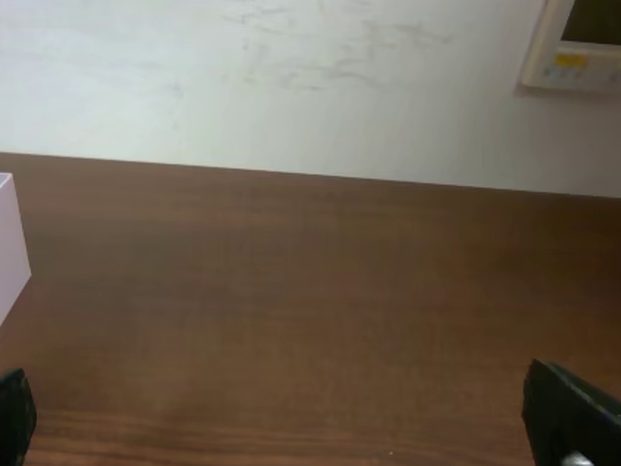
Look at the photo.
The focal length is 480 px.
Prompt: If you measured straight from pixel (514,8) to pixel (569,399) with a ruler, what would you get?
[1] 158.6 inches
[2] 23.0 inches
[3] 43.7 inches
[4] 83.3 inches
Response: 2

Prompt: Along the viewing direction, how far away is pixel (56,19)?
[1] 42.9 inches
[2] 19.7 inches
[3] 9.1 inches
Response: 2

Prompt: If I'm looking through this camera, how far away is pixel (128,374)?
[1] 24.0 inches
[2] 12.0 inches
Response: 2

Prompt: Need depth of pixel (27,213) from the camera.
[1] 38.5 inches
[2] 82.9 inches
[3] 8.3 inches
[4] 17.9 inches
Response: 4

Prompt: Given 13 inches, is pixel (514,8) nearer the camera than that?
[1] No
[2] Yes
Response: 1

Prompt: What is the depth value of pixel (516,147)?
[1] 111.6 inches
[2] 25.7 inches
[3] 53.5 inches
Response: 2

